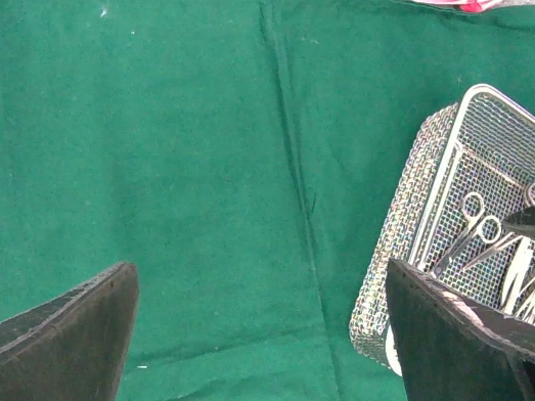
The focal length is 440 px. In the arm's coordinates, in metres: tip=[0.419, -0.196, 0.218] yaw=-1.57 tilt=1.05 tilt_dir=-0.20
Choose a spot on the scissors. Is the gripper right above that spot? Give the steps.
Scissors: pixel (480, 220)
Spot straight below the gripper: (178, 274)
Gap right in the picture ≈ 0.293 m
Gap up in the picture ≈ 0.049 m
Picture right, in the arm's axes = (cos(yaw), sin(yaw)) = (cos(-1.57), sin(-1.57)) = (0.001, -1.000)
Picture up, in the arm's axes = (-sin(yaw), cos(yaw)) = (1.000, 0.001)
Move = gap right * picture right + gap up * picture up = 0.293 * (0.001, -1.000) + 0.049 * (1.000, 0.001) = (0.049, -0.293) m
Target = tip + move = (0.419, -0.196) + (0.049, -0.293) = (0.468, -0.489) m
Distance to move = sqrt(0.049^2 + (-0.293)^2) = 0.297 m
Lined up (within 0.02 m)? 0.297 >= 0.02, so no
